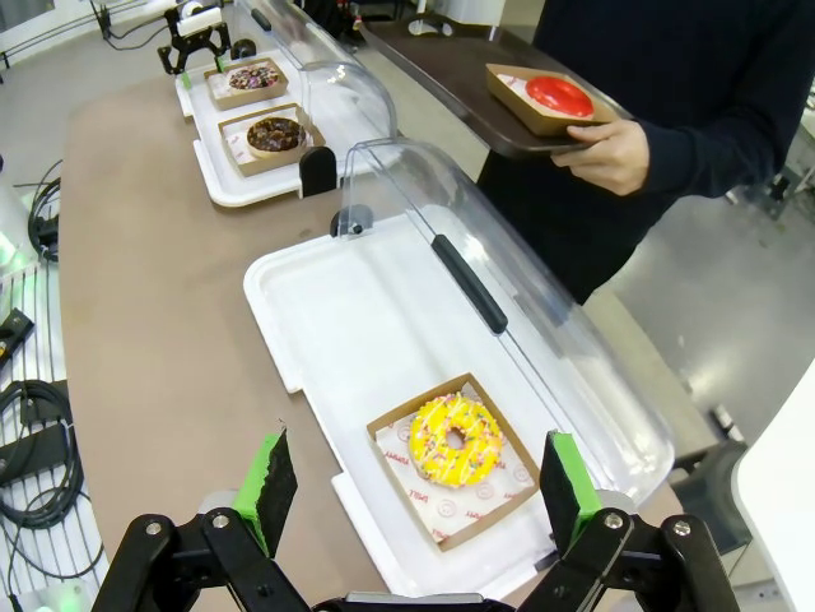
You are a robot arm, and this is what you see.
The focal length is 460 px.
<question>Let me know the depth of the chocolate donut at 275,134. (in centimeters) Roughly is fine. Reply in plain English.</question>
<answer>About 67 centimeters from the camera.</answer>
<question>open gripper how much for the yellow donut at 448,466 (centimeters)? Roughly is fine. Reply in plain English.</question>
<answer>Around 9 centimeters, I'd say.</answer>
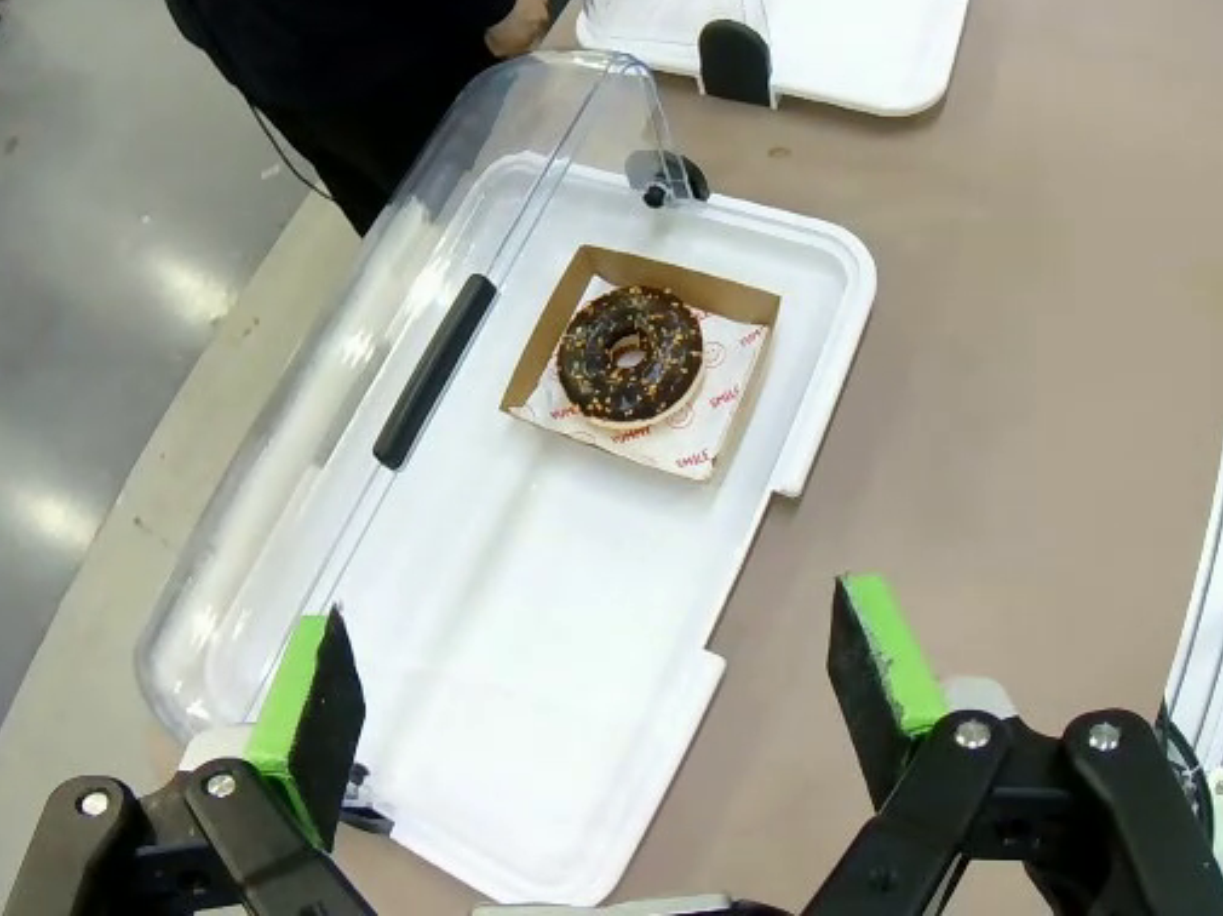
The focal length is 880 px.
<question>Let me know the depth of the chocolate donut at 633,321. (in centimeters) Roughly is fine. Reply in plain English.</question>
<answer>About 55 centimeters from the camera.</answer>
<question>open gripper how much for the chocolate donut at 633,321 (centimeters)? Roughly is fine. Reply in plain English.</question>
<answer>Around 9 centimeters, I'd say.</answer>
